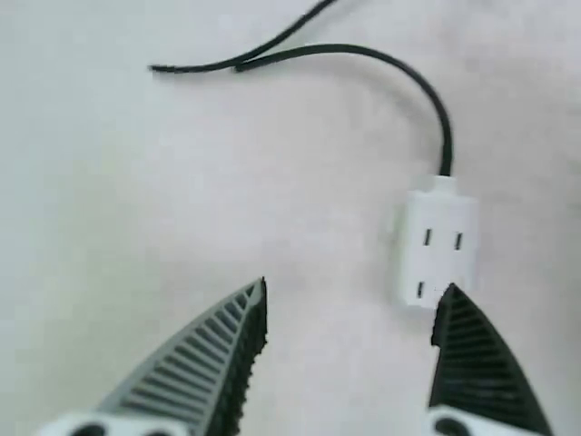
[INFO] range to the socket block located at <438, 238> (centimetres): 18.3
[INFO] range to the spot at pixel <172, 233> (centimetres): 21.8
[INFO] range to the spot at pixel <447, 239> (centimetres): 18.2
